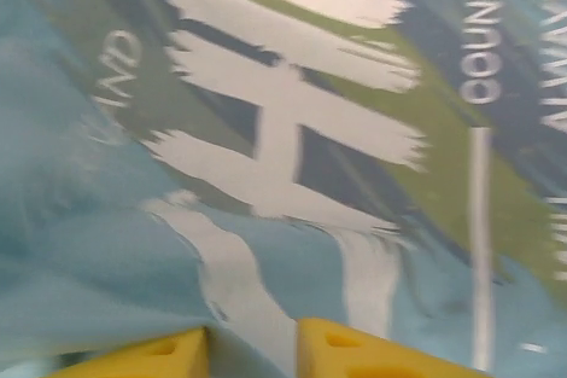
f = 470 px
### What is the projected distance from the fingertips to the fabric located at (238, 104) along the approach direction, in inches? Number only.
5.1

